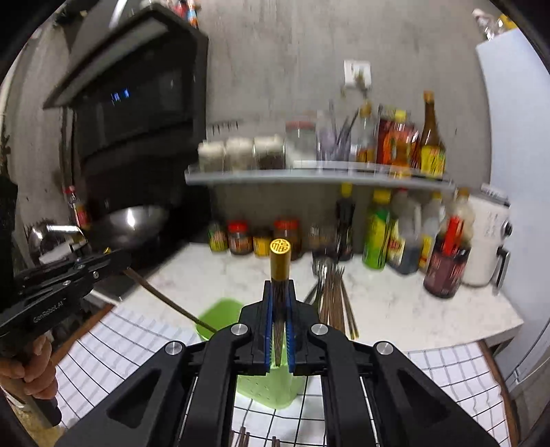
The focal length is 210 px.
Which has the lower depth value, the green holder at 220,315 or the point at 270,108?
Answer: green holder at 220,315
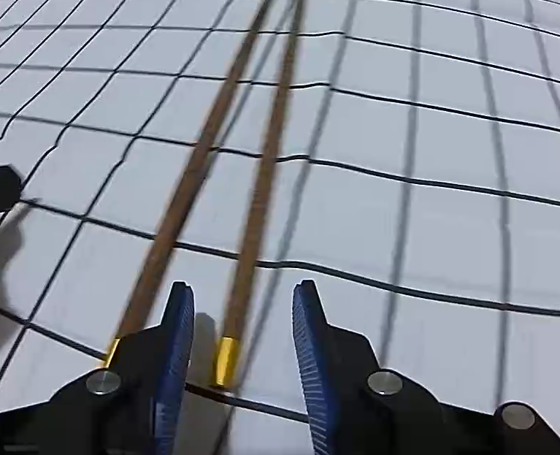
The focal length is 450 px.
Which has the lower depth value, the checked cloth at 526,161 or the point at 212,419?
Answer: point at 212,419
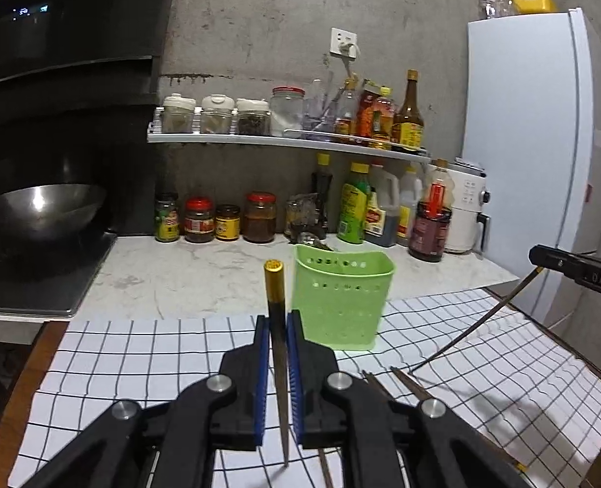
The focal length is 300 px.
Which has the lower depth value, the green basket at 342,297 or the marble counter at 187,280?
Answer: green basket
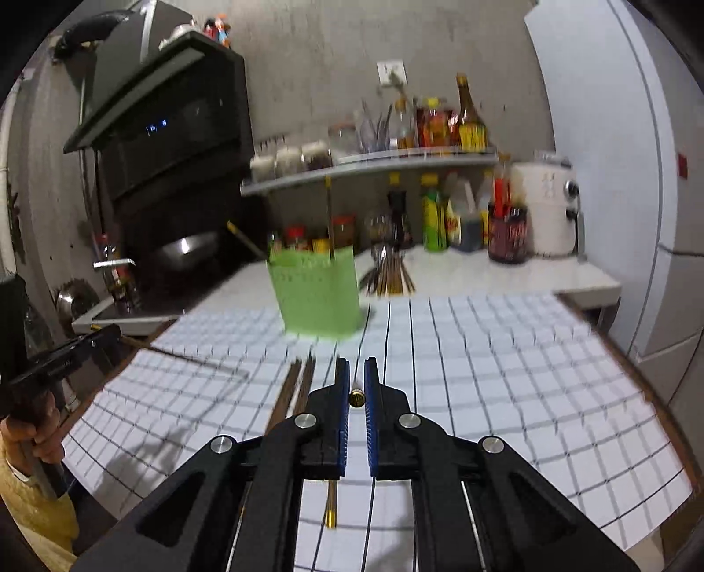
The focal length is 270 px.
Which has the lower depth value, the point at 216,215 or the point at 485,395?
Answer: point at 485,395
